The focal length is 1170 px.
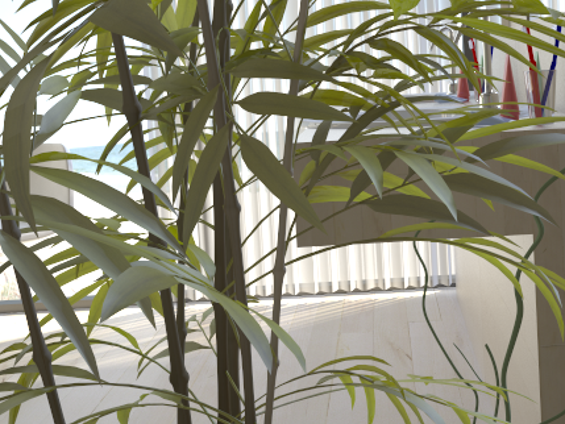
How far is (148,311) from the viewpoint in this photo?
0.68m

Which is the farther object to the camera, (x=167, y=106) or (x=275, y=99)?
(x=167, y=106)

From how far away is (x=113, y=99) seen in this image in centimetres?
94

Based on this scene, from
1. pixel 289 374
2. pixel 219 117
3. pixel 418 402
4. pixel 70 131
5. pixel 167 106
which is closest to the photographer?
pixel 219 117

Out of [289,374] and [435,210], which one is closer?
[435,210]

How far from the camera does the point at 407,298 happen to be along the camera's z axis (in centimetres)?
444

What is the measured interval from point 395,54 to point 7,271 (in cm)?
1455

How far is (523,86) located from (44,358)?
7.74 ft

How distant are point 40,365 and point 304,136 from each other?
1.31m

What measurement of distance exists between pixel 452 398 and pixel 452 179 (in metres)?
2.36

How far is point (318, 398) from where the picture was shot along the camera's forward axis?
320 cm

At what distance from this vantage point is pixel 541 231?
166cm

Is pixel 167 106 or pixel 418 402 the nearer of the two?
pixel 167 106

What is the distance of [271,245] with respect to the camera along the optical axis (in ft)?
14.8

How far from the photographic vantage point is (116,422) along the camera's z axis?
10.3 feet

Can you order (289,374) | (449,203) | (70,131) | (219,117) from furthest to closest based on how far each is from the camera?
(70,131) → (289,374) → (219,117) → (449,203)

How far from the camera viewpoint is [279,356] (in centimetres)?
370

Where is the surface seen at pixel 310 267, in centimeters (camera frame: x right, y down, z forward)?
(11, 21, 449)

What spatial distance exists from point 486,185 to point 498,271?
6.04 feet

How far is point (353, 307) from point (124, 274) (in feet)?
12.4

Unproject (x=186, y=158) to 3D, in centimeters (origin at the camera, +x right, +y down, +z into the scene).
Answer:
(-6, -3, 72)

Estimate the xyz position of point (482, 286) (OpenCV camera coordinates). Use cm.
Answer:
(53, 20, 308)

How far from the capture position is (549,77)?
6.59ft
